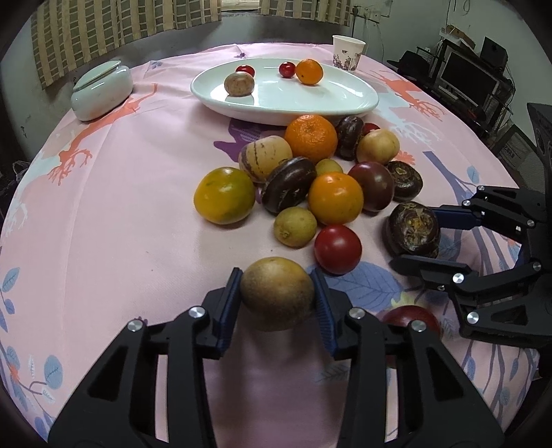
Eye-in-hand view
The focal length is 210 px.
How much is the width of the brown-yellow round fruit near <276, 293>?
Approx. 3.5 cm.

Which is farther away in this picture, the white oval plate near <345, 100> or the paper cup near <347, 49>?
The paper cup.

